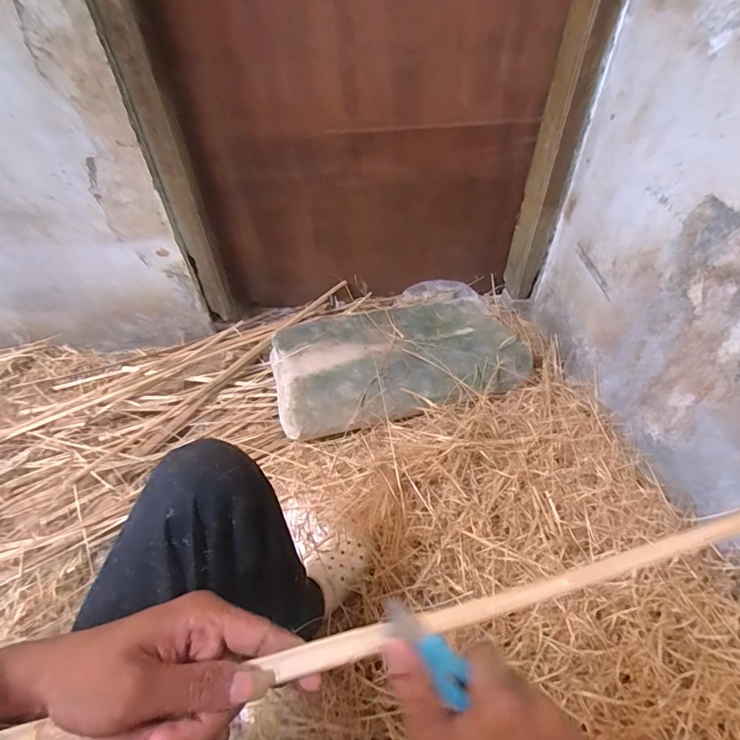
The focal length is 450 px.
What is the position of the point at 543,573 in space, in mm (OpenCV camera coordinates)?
(286, 335, 726)

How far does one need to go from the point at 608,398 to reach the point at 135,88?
113.4 centimetres

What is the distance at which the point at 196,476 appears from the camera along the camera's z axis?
46.7 centimetres

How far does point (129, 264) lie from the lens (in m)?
1.092

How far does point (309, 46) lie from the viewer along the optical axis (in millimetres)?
1023

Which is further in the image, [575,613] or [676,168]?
[676,168]

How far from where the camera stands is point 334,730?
66.5cm

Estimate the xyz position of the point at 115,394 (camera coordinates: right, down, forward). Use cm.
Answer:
(-60.6, 5.9, 110.0)

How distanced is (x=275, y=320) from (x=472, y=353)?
58.4cm

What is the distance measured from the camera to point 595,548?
73.0cm

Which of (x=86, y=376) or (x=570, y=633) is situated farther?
(x=86, y=376)

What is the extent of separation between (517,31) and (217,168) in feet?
2.479

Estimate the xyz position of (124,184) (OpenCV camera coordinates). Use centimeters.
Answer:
(-51.2, -39.1, 95.9)

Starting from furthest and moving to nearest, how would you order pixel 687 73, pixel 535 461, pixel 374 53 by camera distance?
pixel 374 53 > pixel 535 461 > pixel 687 73

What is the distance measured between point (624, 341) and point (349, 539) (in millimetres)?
667

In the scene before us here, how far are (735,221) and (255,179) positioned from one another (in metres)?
1.027

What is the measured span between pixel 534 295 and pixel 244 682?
1228 millimetres

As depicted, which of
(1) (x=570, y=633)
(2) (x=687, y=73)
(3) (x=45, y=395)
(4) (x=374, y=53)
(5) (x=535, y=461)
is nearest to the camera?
(1) (x=570, y=633)

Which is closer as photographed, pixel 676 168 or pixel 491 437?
pixel 676 168

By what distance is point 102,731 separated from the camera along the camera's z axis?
0.230m

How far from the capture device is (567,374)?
1078mm

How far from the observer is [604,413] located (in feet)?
3.073

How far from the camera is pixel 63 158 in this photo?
91.4cm
